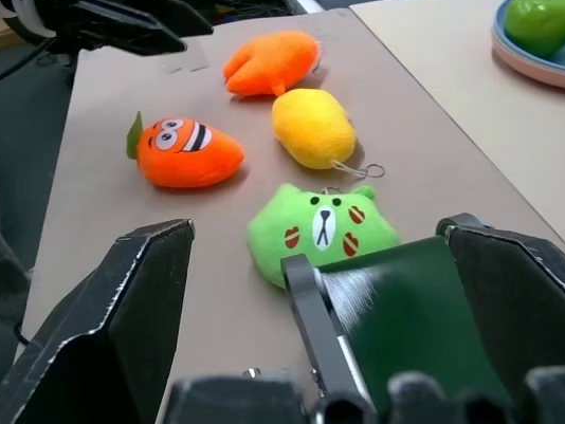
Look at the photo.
Question: Where along the depth axis is point [361, 170], counting from the camera? [millimetres] Answer in JSON.
Answer: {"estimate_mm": 369}

Question: Where along the depth axis is point [502, 98], counting from the camera? [millimetres] Answer in JSON.
Answer: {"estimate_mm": 436}

Question: Where along the depth axis is point [488, 105], counting from the camera? [millimetres] Answer in JSON.
Answer: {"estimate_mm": 430}

Question: Where along the depth axis is point [198, 103], counting from the camera? [millimetres] Answer in JSON.
Answer: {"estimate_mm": 464}

Question: Where along the depth axis is point [309, 133], counting from the camera? [millimetres] Answer in JSON.
Answer: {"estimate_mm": 349}

